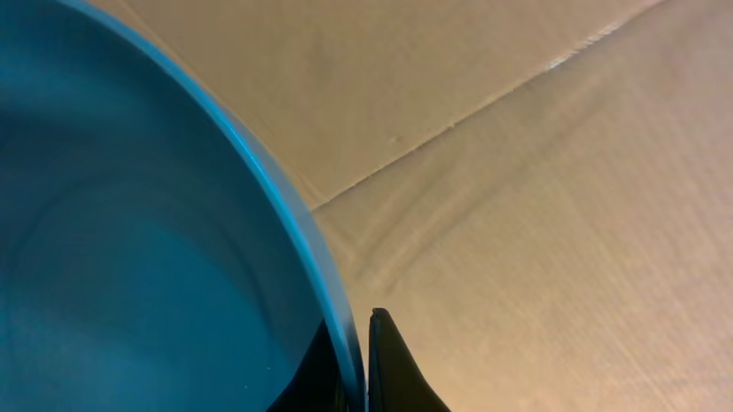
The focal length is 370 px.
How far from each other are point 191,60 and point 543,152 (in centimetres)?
24.6

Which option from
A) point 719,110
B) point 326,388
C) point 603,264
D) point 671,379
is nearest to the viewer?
point 326,388

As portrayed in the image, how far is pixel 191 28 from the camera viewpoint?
0.25 metres

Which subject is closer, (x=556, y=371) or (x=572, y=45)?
(x=572, y=45)

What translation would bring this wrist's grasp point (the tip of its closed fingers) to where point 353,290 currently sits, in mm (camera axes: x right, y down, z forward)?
(-9, 51, 275)

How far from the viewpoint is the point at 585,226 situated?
0.798 feet

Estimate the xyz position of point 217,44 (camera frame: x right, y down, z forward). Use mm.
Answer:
(-99, -109, 251)

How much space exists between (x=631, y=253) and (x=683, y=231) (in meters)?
0.03

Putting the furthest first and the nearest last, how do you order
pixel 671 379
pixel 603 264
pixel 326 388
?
1. pixel 671 379
2. pixel 603 264
3. pixel 326 388

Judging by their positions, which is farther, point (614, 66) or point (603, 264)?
point (603, 264)

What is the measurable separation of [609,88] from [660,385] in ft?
0.90

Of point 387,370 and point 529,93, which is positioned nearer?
point 387,370

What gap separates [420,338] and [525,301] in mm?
123

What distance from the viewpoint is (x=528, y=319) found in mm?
314

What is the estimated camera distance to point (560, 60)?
0.19m

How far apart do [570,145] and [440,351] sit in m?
0.26

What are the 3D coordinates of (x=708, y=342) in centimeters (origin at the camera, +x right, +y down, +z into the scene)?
(25.2, 10.1, 26.9)

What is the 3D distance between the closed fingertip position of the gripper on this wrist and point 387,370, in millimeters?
26

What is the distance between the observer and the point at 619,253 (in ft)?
0.81

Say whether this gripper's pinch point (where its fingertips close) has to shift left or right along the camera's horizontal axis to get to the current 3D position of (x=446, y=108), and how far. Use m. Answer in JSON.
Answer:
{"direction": "right", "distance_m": 0.051}

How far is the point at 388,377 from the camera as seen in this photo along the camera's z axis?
0.07 metres

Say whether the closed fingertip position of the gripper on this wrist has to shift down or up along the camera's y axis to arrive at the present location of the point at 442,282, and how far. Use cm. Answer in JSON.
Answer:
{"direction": "down", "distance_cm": 3.2}

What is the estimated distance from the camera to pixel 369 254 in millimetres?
331

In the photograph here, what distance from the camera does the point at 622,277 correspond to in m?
0.26

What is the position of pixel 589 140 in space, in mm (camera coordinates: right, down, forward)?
(129, -37, 210)

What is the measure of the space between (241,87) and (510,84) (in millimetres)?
180

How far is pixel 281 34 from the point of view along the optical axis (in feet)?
0.77
